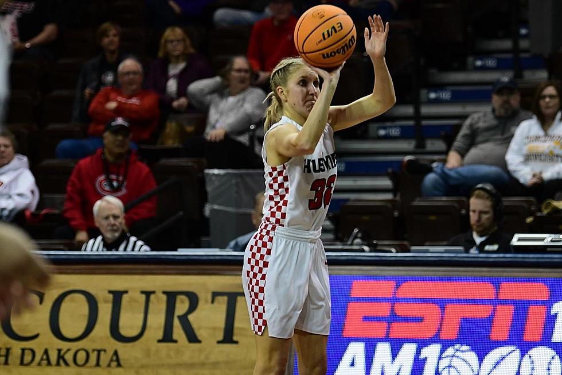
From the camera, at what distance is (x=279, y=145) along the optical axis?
922 cm

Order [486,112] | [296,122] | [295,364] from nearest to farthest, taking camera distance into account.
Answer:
[296,122]
[295,364]
[486,112]

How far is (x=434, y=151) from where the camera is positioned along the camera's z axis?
21269mm

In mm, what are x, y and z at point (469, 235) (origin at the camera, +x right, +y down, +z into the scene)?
(1412, 356, 14716)

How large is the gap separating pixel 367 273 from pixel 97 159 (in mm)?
6665

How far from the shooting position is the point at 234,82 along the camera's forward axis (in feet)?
63.4

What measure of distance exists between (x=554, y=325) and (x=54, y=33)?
49.1 ft

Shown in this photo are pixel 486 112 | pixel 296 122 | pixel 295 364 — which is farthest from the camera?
pixel 486 112

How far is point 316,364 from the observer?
9.54 metres

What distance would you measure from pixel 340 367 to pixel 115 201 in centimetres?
437

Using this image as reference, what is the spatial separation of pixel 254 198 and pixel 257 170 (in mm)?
291

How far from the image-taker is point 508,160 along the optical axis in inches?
681

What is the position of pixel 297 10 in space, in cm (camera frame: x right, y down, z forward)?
(19, -205, 2285)

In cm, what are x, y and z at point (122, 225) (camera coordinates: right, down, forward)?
(-124, 30, 1542)

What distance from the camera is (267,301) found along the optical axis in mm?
9433

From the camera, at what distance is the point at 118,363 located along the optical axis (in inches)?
479

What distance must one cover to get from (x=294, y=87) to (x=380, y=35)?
491mm

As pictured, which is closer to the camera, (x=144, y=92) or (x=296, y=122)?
(x=296, y=122)

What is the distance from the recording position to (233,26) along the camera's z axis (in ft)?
76.3

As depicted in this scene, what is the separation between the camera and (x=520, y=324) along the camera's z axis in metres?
11.3

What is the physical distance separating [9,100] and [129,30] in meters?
1.80

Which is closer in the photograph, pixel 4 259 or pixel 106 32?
pixel 4 259

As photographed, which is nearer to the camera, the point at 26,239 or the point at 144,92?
the point at 26,239
